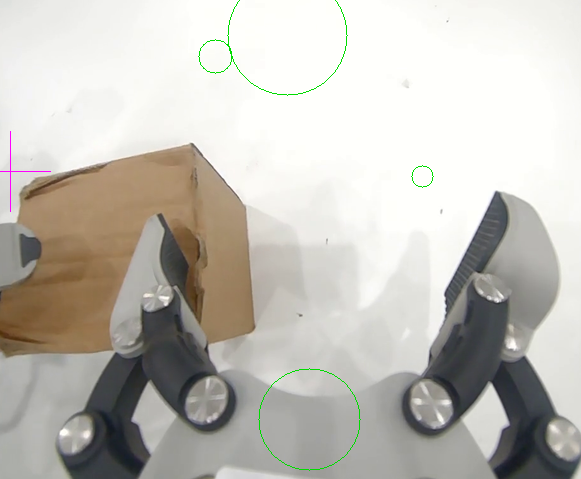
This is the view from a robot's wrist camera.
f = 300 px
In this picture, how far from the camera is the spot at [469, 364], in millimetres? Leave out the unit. 64
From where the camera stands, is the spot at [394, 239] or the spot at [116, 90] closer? spot at [394, 239]
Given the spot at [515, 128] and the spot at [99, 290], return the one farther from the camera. spot at [515, 128]
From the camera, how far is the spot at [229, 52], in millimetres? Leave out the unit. 248
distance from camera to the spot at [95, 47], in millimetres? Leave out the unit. 270
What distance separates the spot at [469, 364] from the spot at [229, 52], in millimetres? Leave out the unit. 278
